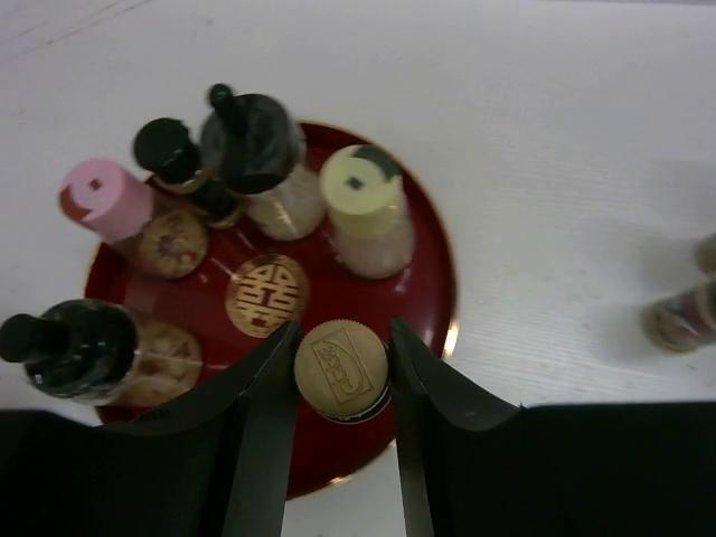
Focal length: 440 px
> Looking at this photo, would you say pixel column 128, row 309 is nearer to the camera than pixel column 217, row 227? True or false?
True.
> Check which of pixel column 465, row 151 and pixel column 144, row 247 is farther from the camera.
Pixel column 465, row 151.
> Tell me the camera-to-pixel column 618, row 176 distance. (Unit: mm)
About 353 millimetres.
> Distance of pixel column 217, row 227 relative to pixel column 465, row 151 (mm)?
About 223 millimetres.
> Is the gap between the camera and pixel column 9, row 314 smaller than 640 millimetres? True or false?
True.
